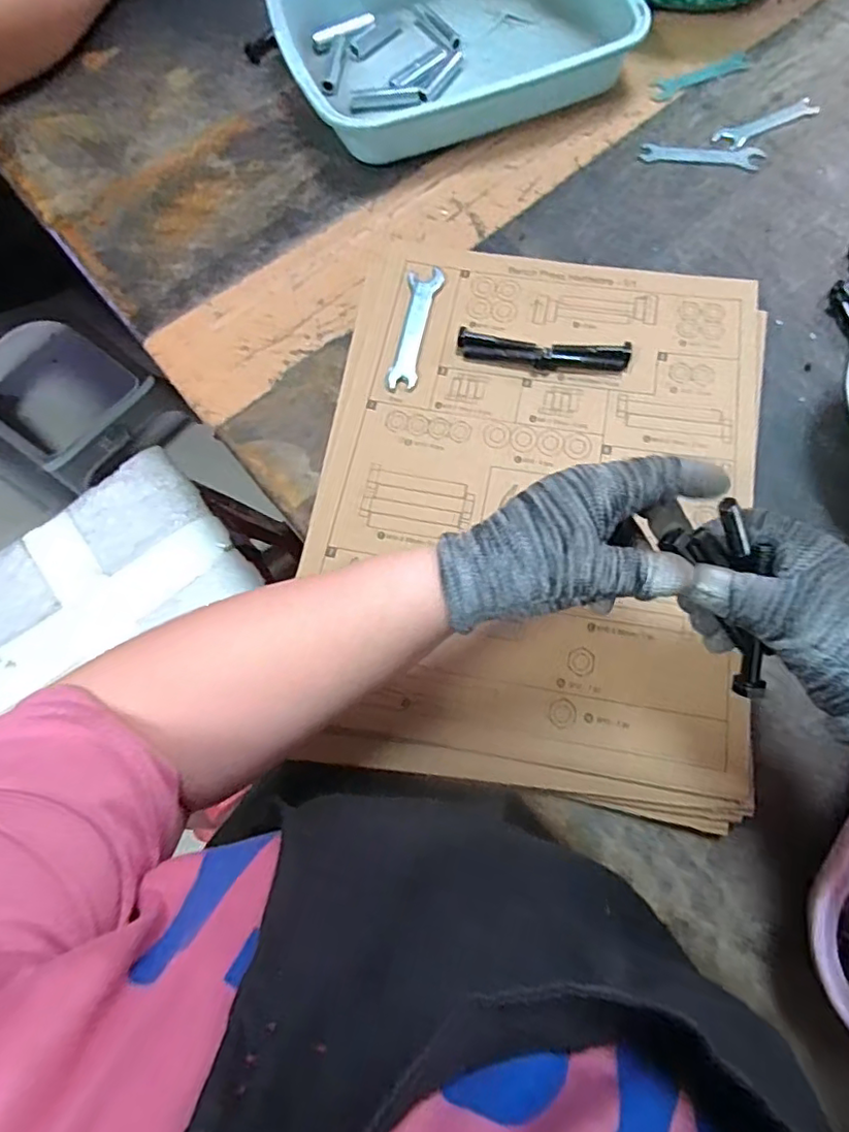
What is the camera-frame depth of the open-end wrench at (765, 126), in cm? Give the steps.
Opposite edges: (715, 144), (817, 106)
True size parallel to the image plane ≈ 10.4 cm
Size in the image = √((817 - 715)² + (144 - 106)²) = 109 px
Focal length ≈ 610 px
Distance from the camera = focal length · true size / size in the image = 610 · 10.4 / 109 = 58.2 cm
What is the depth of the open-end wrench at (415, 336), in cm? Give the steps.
Opposite edges: (432, 267), (406, 390)
True size parallel to the image plane ≈ 9.9 cm
Size in the image = √((432 - 406)² + (390 - 267)²) = 126 px
Distance from the camera = focal length · true size / size in the image = 610 · 9.9 / 126 = 47.9 cm
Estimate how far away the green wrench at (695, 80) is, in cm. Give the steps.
Opposite edges: (653, 95), (748, 57)
True size parallel to the image plane ≈ 10.1 cm
Size in the image = √((748 - 653)² + (95 - 57)²) = 102 px
Distance from the camera = focal length · true size / size in the image = 610 · 10.1 / 102 = 60.4 cm
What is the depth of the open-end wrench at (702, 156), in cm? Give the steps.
Opposite edges: (638, 157), (765, 159)
True size parallel to the image plane ≈ 11.6 cm
Size in the image = √((765 - 638)² + (159 - 157)²) = 127 px
Distance from the camera = focal length · true size / size in the image = 610 · 11.6 / 127 = 55.7 cm
